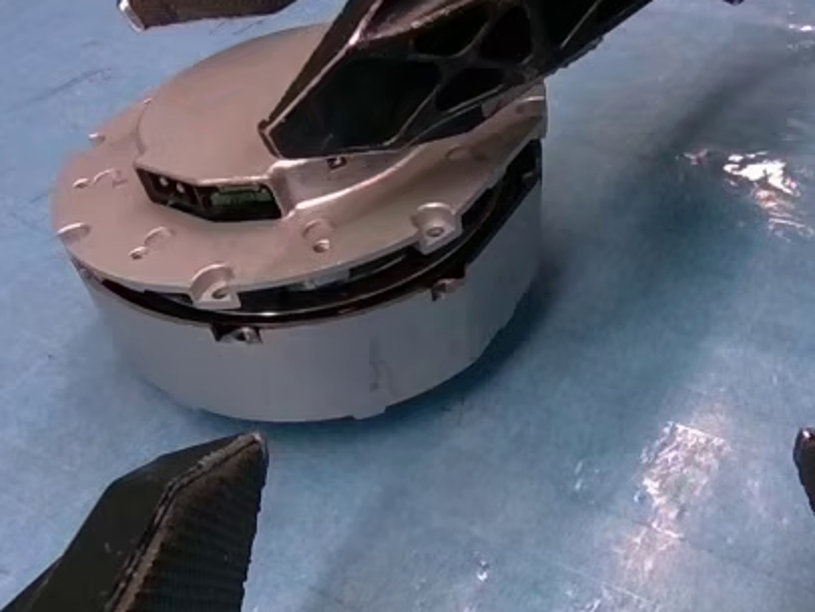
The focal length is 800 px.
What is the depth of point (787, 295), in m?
0.17
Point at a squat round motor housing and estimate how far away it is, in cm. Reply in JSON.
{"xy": [276, 289], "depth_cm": 12.9}
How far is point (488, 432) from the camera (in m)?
0.15
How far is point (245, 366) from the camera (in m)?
0.14
